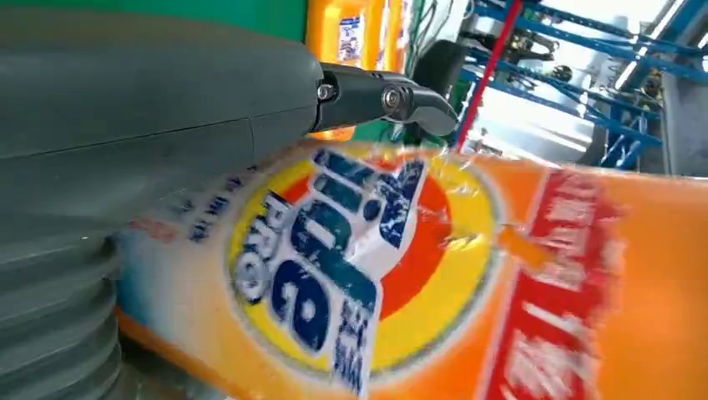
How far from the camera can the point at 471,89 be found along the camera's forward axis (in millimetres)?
2680

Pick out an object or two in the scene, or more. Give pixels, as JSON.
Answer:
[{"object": "bottle", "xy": [435, 284]}]

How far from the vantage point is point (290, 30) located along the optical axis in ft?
1.404
